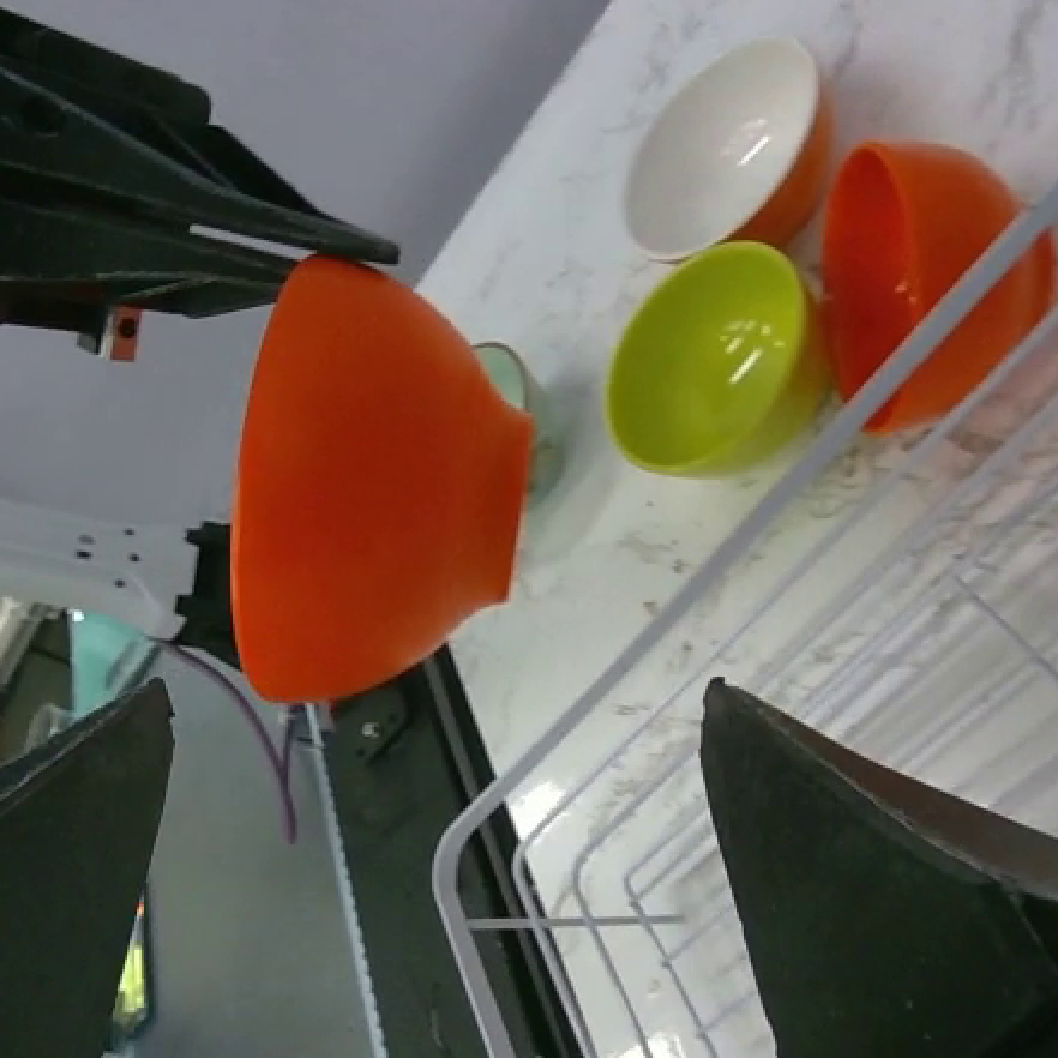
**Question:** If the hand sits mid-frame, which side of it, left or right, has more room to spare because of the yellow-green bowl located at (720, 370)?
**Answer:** left

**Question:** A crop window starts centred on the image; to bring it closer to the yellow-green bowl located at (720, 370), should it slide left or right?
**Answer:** right

